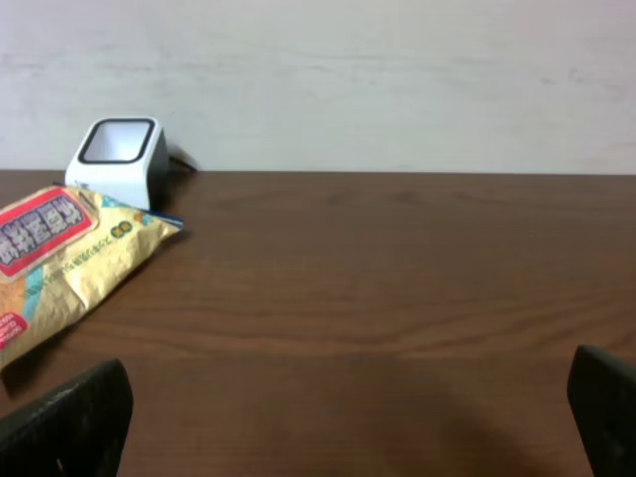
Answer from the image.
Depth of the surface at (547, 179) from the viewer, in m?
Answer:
0.567
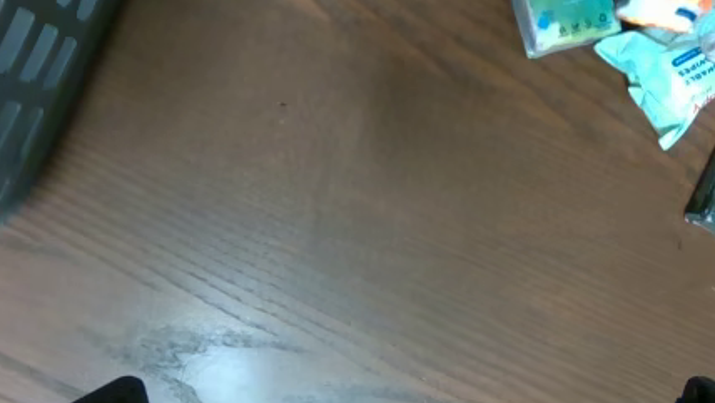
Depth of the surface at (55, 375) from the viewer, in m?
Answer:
0.317
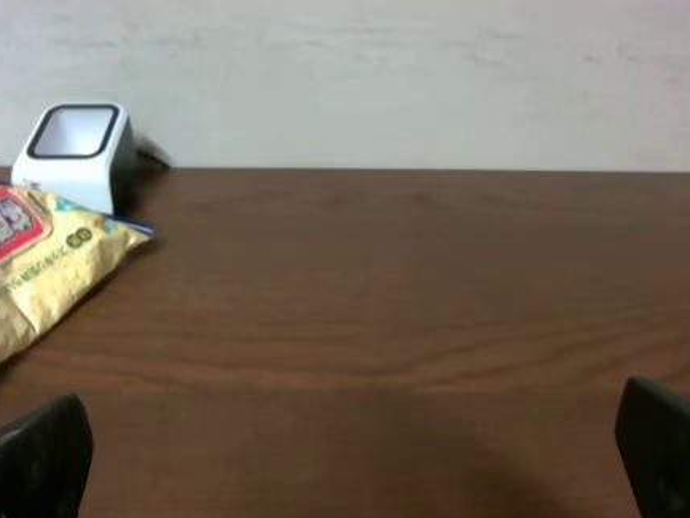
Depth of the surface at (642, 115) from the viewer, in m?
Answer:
0.563
